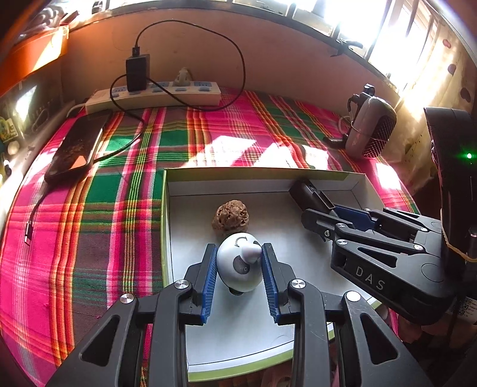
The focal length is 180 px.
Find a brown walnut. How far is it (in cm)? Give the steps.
Location: (231, 216)
Edges: (212, 226), (248, 212)
Size in the image = √((248 − 212)² + (226 − 212)²) = 39 px
Physical size ≈ 2.9 cm
Depth = focal length × physical size / size in the image = 180 × 2.9 / 39 = 13.4 cm
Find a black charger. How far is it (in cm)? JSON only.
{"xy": [137, 73], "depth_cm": 21.9}
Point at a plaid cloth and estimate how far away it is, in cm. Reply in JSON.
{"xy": [209, 134], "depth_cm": 23.1}
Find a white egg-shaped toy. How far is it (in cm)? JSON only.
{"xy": [235, 268], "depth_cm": 10.8}
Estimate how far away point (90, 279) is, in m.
0.099
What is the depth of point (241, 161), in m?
0.211
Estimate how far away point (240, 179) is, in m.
0.163
